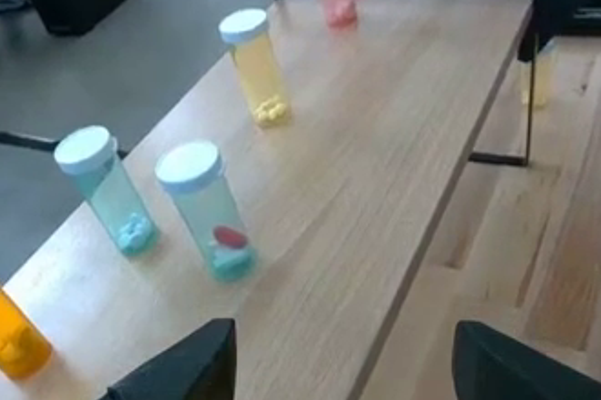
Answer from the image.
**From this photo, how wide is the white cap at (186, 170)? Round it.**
1 in

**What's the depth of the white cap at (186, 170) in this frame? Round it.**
9 in

